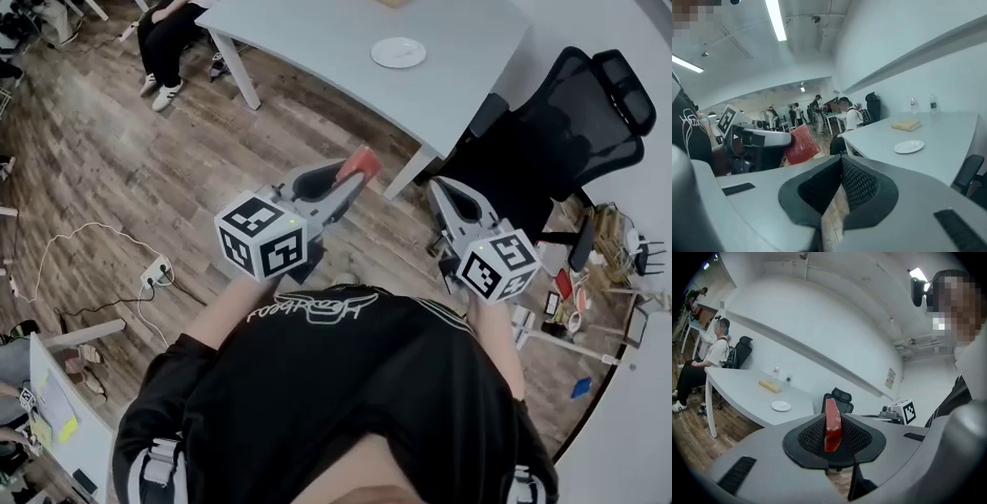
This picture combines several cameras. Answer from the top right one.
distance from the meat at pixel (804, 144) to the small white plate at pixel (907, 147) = 0.5 metres.
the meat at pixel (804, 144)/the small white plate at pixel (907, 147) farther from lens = The small white plate.
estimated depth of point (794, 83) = 3.0 metres.
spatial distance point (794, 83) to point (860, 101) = 2.2 metres.
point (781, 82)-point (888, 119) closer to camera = Point (888, 119).
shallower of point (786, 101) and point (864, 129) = Point (864, 129).
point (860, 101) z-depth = 2.4 metres.
